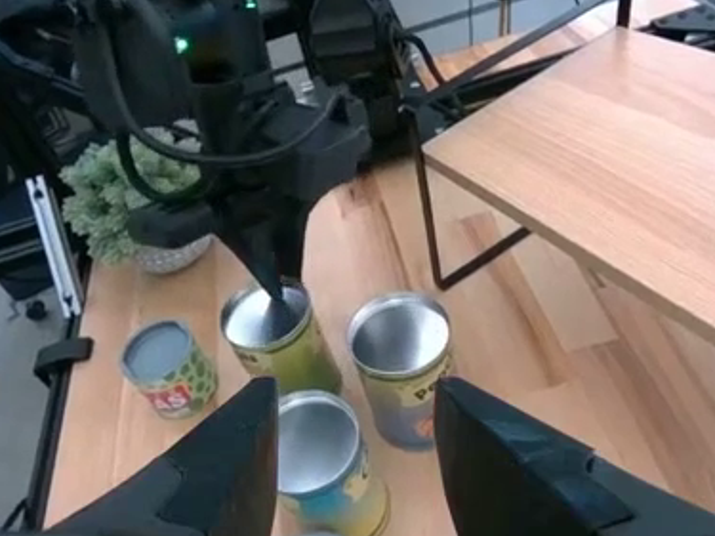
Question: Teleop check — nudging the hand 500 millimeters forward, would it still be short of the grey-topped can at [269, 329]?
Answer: No

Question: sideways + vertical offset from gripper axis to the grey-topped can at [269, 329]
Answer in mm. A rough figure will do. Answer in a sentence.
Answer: You'd move 37 millimeters to the left and 120 millimeters down.

